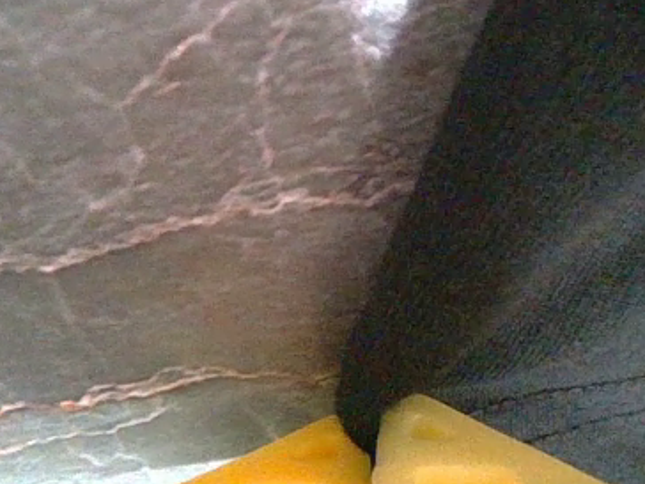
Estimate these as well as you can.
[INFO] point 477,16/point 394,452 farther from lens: point 394,452
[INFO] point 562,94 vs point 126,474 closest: point 562,94
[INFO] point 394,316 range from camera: 7.8 centimeters
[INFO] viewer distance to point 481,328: 8.2 centimeters
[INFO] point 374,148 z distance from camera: 6.2 centimeters
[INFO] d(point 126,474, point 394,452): 3.9 centimeters
